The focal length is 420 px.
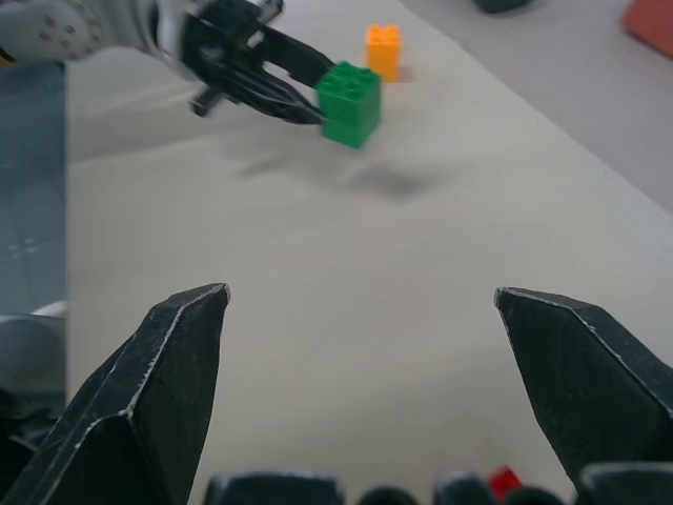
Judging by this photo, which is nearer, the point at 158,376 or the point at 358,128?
the point at 158,376

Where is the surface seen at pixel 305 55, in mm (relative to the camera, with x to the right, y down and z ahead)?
(-22, -151, 315)

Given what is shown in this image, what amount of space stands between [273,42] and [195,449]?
310mm

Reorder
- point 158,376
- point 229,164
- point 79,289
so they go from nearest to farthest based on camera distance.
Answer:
point 158,376
point 79,289
point 229,164

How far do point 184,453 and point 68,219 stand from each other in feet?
0.931

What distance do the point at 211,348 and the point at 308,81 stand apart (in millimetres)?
281

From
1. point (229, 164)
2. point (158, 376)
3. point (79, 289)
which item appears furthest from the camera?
point (229, 164)

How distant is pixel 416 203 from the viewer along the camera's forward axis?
29.0cm

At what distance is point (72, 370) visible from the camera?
0.222 m

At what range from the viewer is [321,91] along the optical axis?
0.302 meters

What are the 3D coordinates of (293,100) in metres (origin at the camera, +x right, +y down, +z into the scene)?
(-0.027, -0.105, 0.284)

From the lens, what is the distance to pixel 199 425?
7.7cm

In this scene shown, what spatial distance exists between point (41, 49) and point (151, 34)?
82 mm

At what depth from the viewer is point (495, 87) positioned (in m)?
0.384

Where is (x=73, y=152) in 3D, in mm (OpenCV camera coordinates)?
(-216, -84, 341)

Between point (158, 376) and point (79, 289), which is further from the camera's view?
point (79, 289)

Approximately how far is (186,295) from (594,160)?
1.103 ft

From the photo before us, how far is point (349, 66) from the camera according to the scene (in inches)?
12.16

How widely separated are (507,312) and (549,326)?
1.8 cm

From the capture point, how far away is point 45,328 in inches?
15.25

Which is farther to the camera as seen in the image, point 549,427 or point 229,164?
point 229,164

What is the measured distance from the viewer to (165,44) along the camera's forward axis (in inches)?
11.09

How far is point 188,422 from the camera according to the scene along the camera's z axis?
7.1cm
